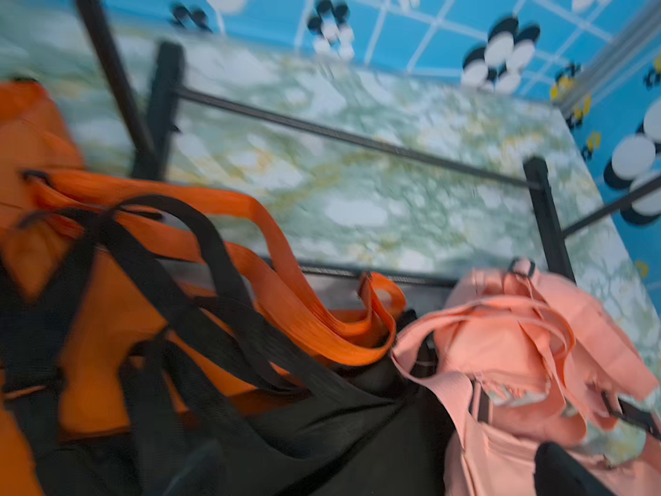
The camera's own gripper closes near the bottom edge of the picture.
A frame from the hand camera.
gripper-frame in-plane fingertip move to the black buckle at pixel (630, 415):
30.2 cm right, then 22.2 cm down
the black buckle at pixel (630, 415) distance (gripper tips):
42.9 cm
